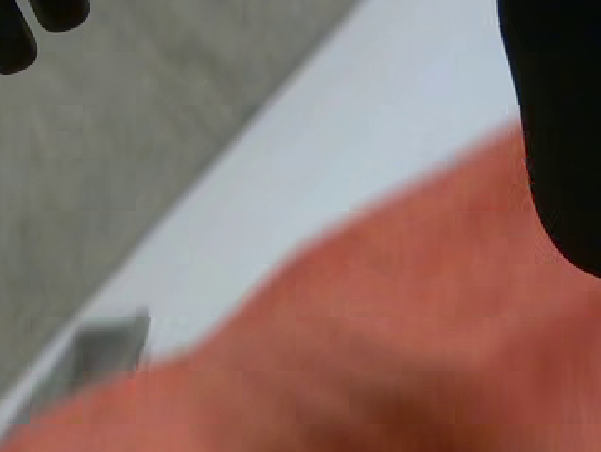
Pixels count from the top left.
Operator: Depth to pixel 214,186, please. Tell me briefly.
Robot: Around 65.5cm.
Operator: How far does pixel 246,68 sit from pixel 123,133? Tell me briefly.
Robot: approx 15.2cm
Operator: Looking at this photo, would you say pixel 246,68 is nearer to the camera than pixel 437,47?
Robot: no
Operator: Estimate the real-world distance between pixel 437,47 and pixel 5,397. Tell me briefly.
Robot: 52.7cm
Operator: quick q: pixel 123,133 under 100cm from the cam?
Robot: yes
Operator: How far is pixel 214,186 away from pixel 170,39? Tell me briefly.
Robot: Somewhere around 15.7cm.
